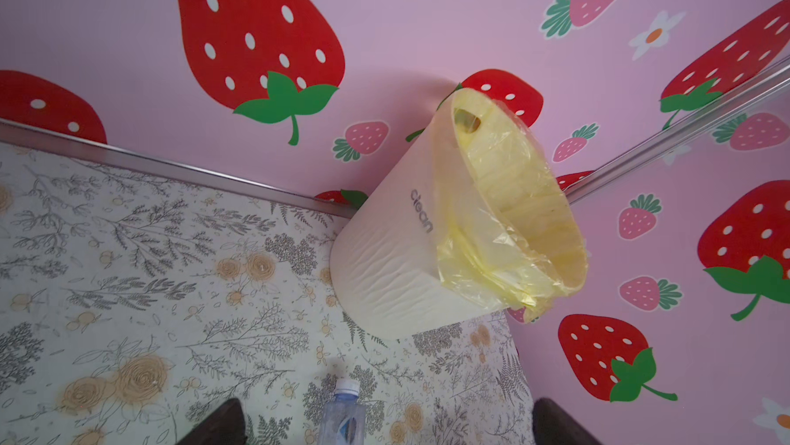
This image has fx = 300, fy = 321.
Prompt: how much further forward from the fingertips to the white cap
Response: 213 millimetres

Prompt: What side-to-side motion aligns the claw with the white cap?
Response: 56 millimetres left

